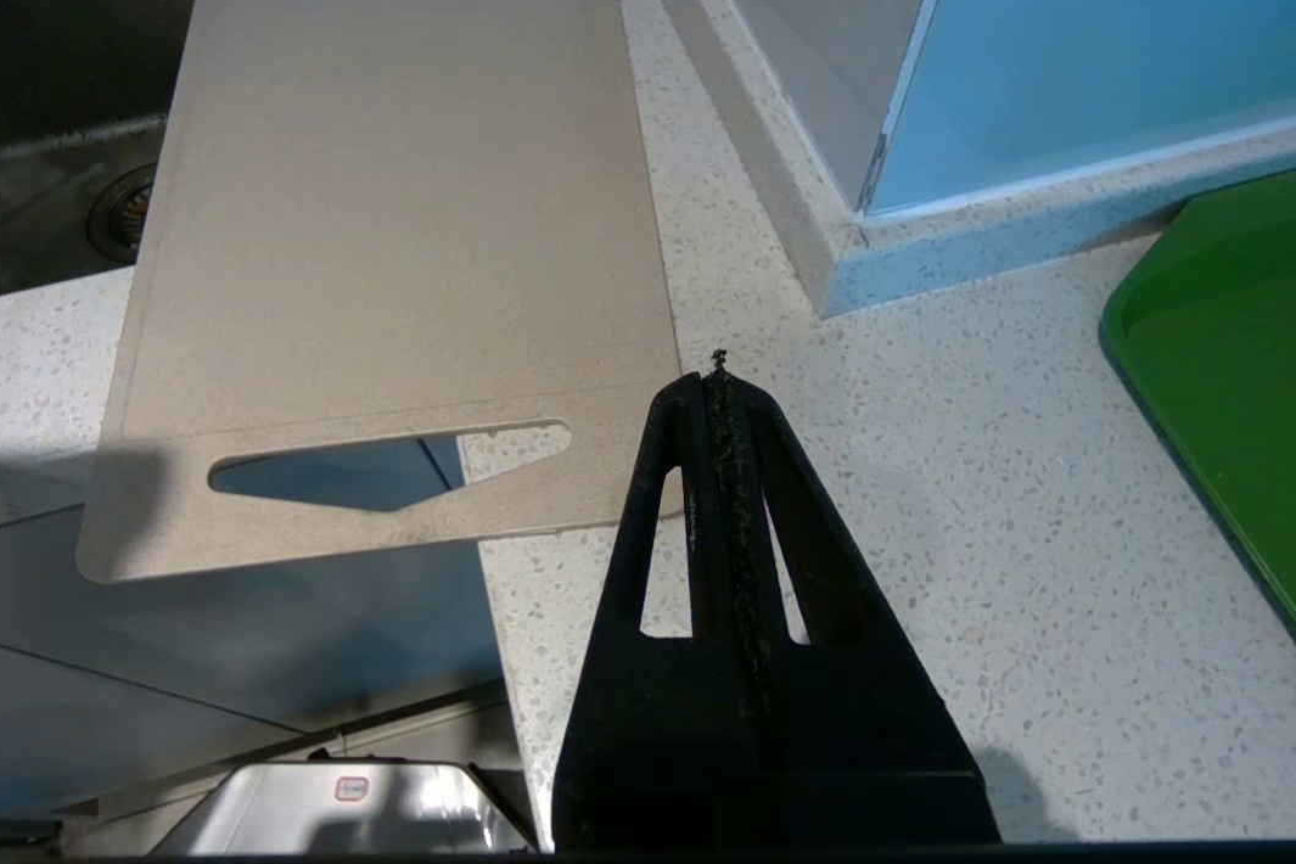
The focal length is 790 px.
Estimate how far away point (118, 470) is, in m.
0.30
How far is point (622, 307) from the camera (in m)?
0.32
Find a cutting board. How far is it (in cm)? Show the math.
Pixel: (390, 230)
Endpoints: (134, 284), (667, 284)
Apparent size = 667 - 134 = 533 px
True size ≈ 23.1 cm
Distance = focal length × true size / apparent size = 790 × 23.1 / 533 = 34.2 cm
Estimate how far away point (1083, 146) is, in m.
0.31
